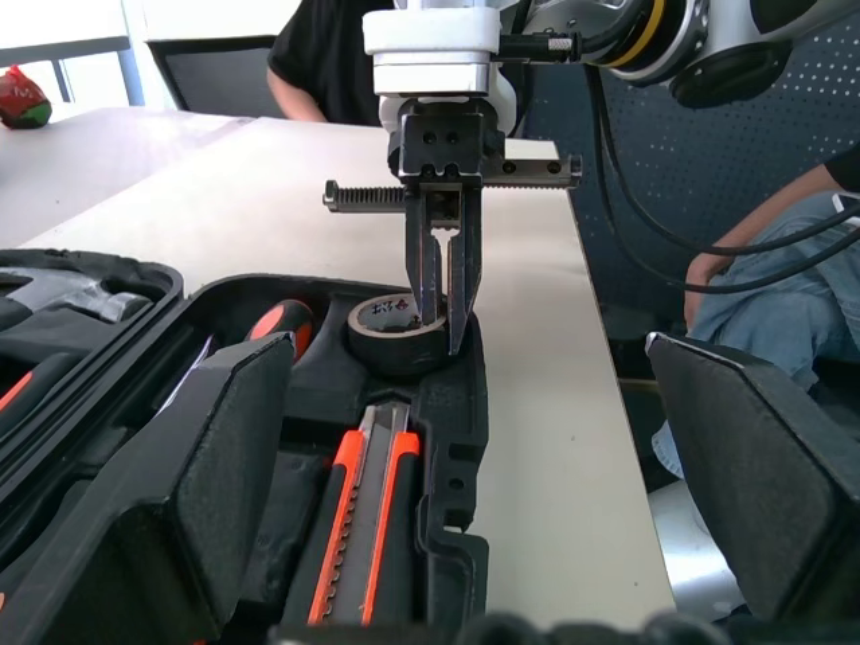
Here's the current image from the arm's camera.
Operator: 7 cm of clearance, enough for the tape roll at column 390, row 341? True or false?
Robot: true
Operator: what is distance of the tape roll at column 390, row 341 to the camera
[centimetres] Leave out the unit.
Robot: 22.2
